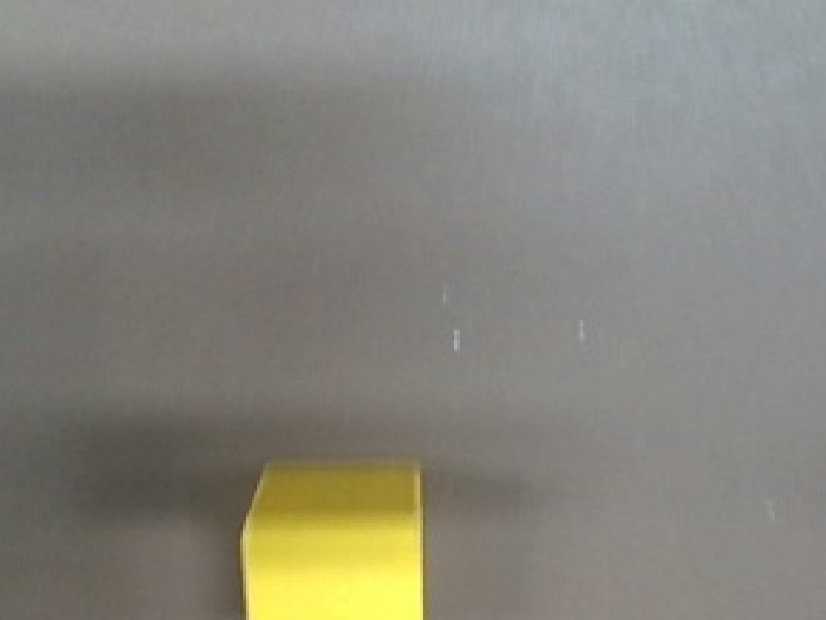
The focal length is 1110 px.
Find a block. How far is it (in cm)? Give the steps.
Location: (338, 572)
Endpoints: (241, 578), (424, 578)
Apparent size = 424 − 241 = 183 px
Real size ≈ 5.0 cm
Distance = focal length × real size / apparent size = 1110 × 5.0 / 183 = 30.3 cm
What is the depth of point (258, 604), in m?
0.304
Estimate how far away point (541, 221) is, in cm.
32.6
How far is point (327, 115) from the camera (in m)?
0.318
